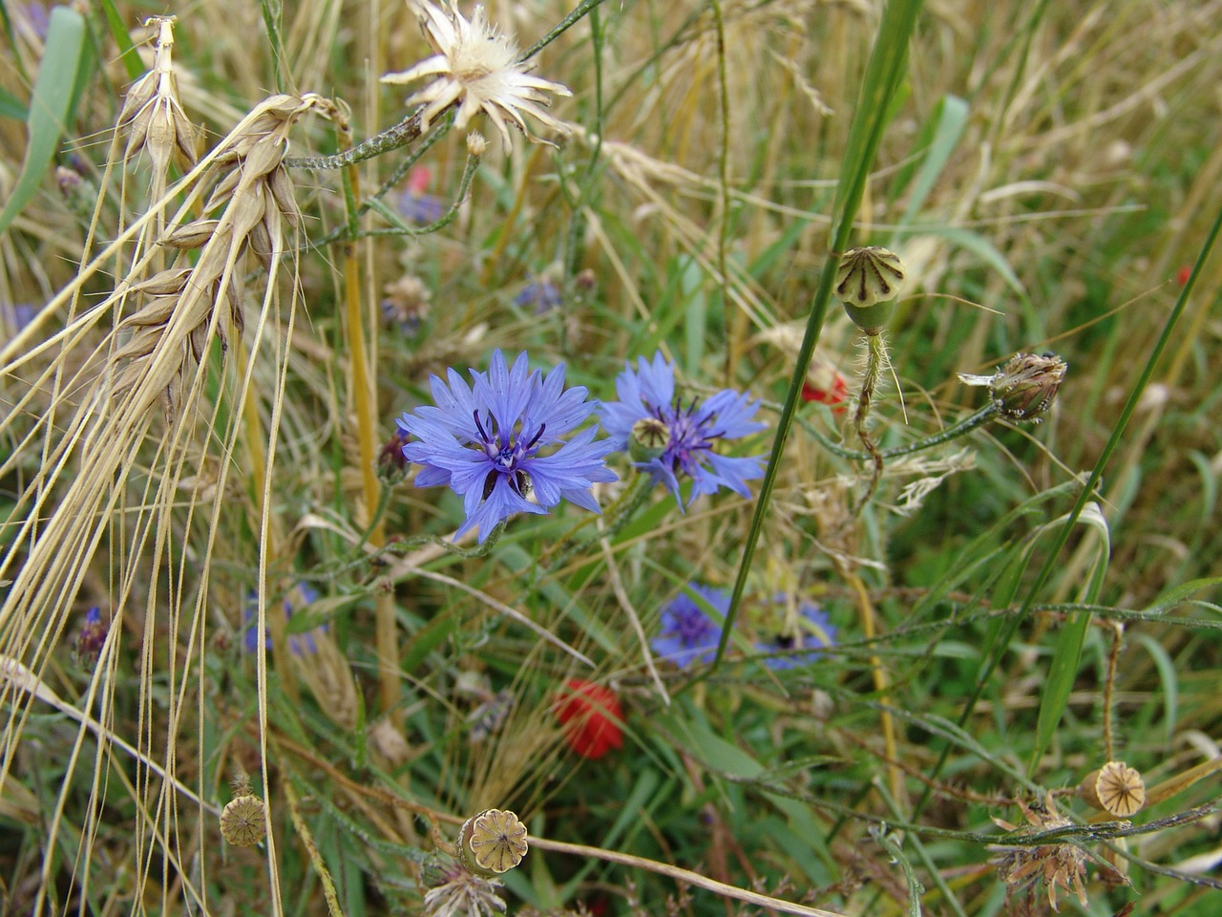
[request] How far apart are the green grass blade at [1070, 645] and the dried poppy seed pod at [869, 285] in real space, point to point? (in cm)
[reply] Somewhere around 11.5 centimeters.
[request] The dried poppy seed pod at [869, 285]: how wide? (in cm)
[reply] roughly 1.2 centimeters
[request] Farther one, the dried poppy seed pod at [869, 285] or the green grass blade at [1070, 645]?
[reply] It's the green grass blade.
